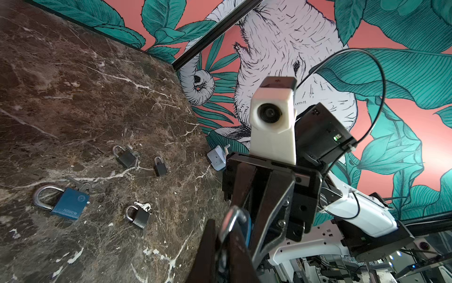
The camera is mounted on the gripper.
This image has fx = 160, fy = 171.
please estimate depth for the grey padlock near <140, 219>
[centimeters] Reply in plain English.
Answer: The depth of the grey padlock near <140, 219> is 32.6 cm.
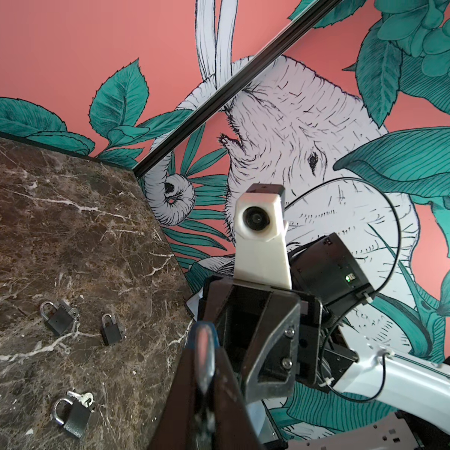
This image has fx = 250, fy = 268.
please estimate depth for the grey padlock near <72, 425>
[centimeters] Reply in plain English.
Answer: The depth of the grey padlock near <72, 425> is 32.4 cm.
